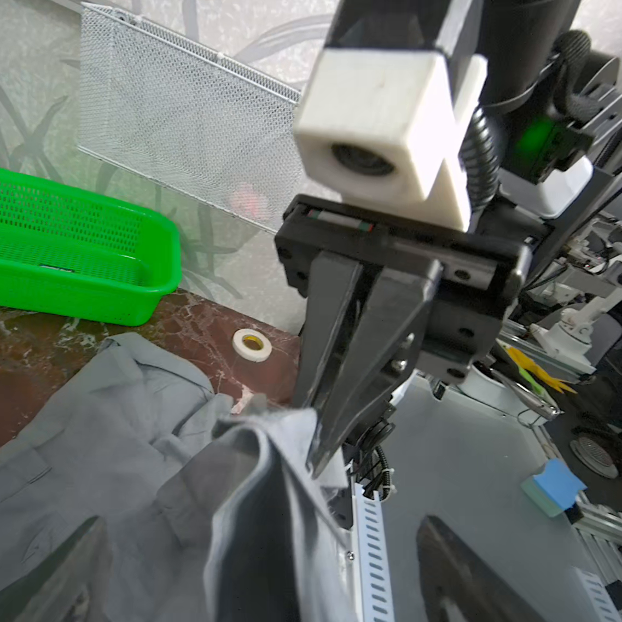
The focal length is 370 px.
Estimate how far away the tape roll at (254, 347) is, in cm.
66.8
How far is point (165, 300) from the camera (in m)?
0.691
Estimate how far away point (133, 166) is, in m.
0.584
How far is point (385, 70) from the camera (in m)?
0.080
